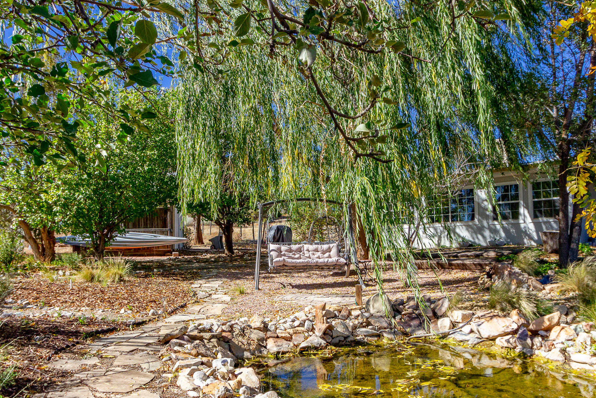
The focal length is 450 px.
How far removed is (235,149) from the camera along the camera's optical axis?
555 cm

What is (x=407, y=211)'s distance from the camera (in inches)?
140

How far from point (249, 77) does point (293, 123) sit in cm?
93

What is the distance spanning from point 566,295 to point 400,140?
3489 millimetres

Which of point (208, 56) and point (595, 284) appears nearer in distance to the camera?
point (208, 56)

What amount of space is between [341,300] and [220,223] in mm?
7451

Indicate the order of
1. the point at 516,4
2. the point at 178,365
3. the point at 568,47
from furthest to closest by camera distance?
1. the point at 568,47
2. the point at 516,4
3. the point at 178,365

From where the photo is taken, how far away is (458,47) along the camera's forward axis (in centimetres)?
447

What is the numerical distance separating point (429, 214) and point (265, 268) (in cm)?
574

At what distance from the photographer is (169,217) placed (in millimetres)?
16661

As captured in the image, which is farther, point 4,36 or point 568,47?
point 568,47

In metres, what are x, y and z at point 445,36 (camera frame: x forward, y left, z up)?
(4.27, -1.36, 1.49)

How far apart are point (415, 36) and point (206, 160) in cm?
279

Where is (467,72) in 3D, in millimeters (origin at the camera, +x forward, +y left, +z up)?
(4699, -1737, 1285)

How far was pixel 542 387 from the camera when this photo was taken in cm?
342

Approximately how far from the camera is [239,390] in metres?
2.89

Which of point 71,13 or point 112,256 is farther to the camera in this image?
point 112,256

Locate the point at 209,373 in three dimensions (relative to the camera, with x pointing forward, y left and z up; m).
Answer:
(3.14, 0.62, -1.23)

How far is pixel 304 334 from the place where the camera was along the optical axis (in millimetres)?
4619

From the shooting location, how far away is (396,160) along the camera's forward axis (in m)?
3.42

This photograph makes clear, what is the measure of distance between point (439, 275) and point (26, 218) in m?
7.44

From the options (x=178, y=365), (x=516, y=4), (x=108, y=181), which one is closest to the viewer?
(x=178, y=365)

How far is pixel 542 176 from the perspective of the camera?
10.2 metres
